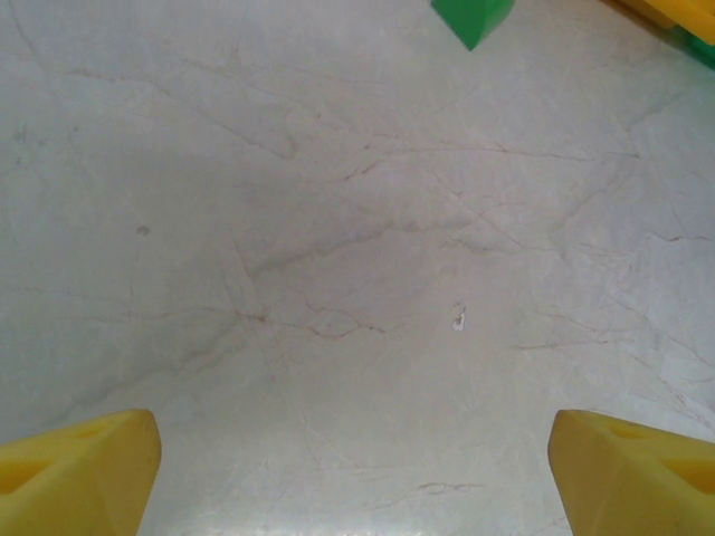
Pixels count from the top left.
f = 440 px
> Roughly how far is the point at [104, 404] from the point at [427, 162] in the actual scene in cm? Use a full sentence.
The distance of the point at [104, 404] from the point at [427, 162] is about 16.4 cm.
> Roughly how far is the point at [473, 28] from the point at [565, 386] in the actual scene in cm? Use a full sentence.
The distance of the point at [473, 28] from the point at [565, 386] is about 18.2 cm.
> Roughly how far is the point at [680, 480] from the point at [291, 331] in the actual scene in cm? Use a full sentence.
The distance of the point at [680, 480] from the point at [291, 331] is about 13.1 cm.
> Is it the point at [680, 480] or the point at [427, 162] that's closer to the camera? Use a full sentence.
Between the point at [680, 480] and the point at [427, 162], the one that comes first in depth is the point at [680, 480].
